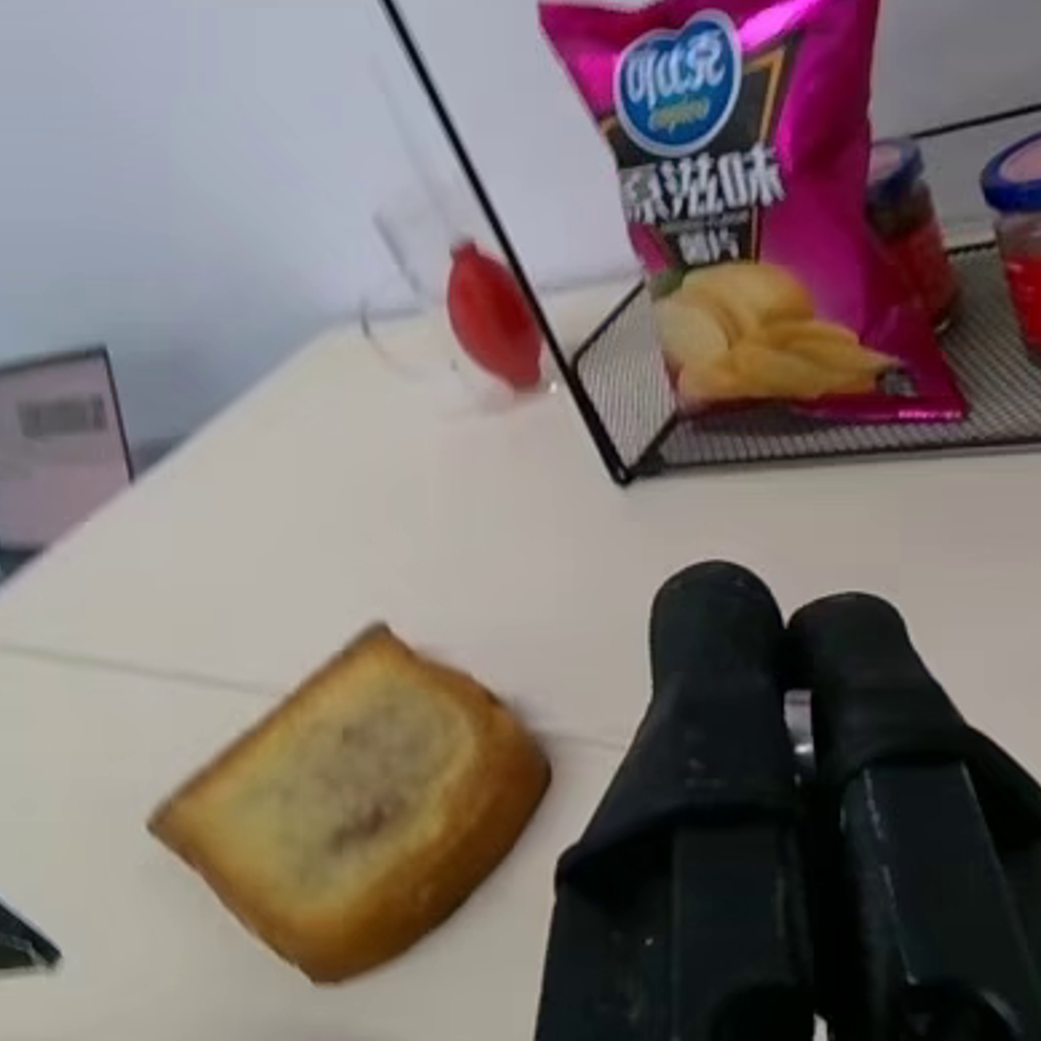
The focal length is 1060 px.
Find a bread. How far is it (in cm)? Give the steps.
Location: (378, 793)
Edges: (244, 921), (478, 686)
Apparent size = sqrt((478 - 244)^2 + (921 - 686)^2) = 332 px
Physical size: about 10.3 cm
Distance = focal length * physical size / apparent size = 1060 * 10.3 / 332 = 32.9 cm
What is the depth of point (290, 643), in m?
0.488
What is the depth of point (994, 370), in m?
0.444
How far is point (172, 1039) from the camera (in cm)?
31.7
